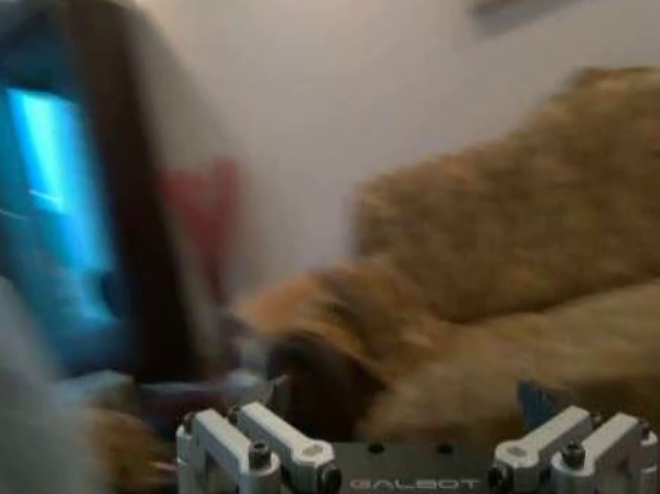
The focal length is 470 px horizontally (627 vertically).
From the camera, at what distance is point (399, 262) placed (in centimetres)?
181.5

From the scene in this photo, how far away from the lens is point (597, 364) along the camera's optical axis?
3.432 feet

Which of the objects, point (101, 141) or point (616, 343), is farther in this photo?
point (101, 141)

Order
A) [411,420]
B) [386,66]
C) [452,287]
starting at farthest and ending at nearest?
[386,66] > [452,287] > [411,420]

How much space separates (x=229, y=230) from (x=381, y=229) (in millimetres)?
921

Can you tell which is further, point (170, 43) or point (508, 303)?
point (170, 43)

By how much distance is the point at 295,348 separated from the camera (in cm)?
139.3

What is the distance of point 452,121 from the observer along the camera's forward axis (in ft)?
6.560

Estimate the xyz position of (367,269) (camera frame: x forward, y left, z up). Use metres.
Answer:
(1.555, -0.128, -0.054)

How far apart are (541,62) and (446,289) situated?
81.8 centimetres

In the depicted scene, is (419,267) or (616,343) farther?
(419,267)

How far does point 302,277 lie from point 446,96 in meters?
0.857

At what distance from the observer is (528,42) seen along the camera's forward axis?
184.5cm

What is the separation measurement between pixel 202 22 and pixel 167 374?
4.543 feet

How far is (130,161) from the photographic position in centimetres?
251.1

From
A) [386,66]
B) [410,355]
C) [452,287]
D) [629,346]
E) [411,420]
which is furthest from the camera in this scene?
[386,66]

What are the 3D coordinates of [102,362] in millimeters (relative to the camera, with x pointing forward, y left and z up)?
(2471, 1133, -435)

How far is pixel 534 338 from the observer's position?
1.335 meters

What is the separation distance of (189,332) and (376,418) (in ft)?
5.471

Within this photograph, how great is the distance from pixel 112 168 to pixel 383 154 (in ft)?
4.408

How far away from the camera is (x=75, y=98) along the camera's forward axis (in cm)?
230.8

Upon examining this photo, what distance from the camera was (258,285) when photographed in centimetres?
246.5

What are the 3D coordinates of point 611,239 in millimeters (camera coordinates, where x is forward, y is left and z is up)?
(1482, -947, 20)
